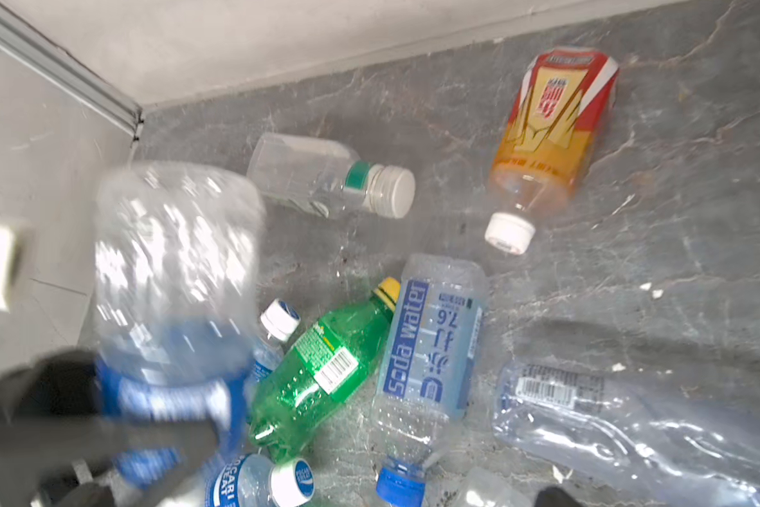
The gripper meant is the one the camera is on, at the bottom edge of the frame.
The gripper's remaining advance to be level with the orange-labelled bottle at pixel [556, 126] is 230 millimetres.
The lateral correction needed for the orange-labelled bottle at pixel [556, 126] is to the right.
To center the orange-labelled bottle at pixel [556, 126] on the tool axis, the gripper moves 160 millimetres to the right and 32 millimetres up.
